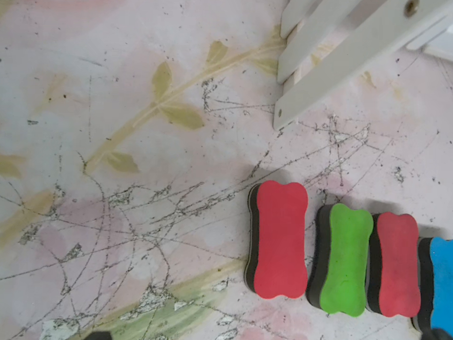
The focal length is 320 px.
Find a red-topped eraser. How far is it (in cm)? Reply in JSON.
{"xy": [277, 270], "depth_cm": 21.0}
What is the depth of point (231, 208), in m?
0.227
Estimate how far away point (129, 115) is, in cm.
21.3
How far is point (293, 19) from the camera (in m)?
0.241
